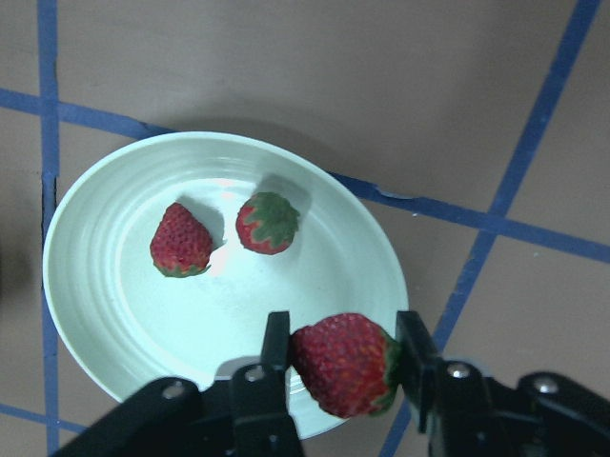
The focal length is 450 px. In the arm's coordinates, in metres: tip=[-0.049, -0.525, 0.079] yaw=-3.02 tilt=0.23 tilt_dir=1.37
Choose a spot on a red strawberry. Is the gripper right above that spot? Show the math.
Red strawberry: pixel (181, 245)
Where the gripper would land: (344, 335)
Error right in the picture ≈ -0.084 m
Error up in the picture ≈ 0.002 m
Picture right, in the arm's axes = (cos(yaw), sin(yaw)) = (cos(-3.02), sin(-3.02)) = (-0.993, -0.121)
Picture up, in the arm's axes = (-sin(yaw), cos(yaw)) = (0.121, -0.993)
Move = error right × picture right + error up × picture up = -0.084 × (-0.993, -0.121) + 0.002 × (0.121, -0.993) = (0.084, 0.008) m
Target = tip + move = (-0.049, -0.525) + (0.084, 0.008) = (0.035, -0.517) m
Length of the move = √(0.084² + 0.008²) = 0.084 m
Lined up (within 0.02 m)? 0.084 ≥ 0.02, so no
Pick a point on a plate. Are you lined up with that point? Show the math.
Plate: pixel (134, 326)
Where the gripper would land: (344, 335)
Error right in the picture ≈ -0.130 m
Error up in the picture ≈ -0.064 m (measured parallel to the ground, though from here the point appears above the landing spot)
Picture right, in the arm's axes = (cos(yaw), sin(yaw)) = (cos(-3.02), sin(-3.02)) = (-0.993, -0.121)
Picture up, in the arm's axes = (-sin(yaw), cos(yaw)) = (0.121, -0.993)
Move = error right × picture right + error up × picture up = -0.130 × (-0.993, -0.121) + (-0.064) × (0.121, -0.993) = (0.121, 0.079) m
Target = tip + move = (-0.049, -0.525) + (0.121, 0.079) = (0.072, -0.446) m
Length of the move = √(0.121² + 0.079²) = 0.145 m
Lined up (within 0.02 m)? 0.145 ≥ 0.02, so no
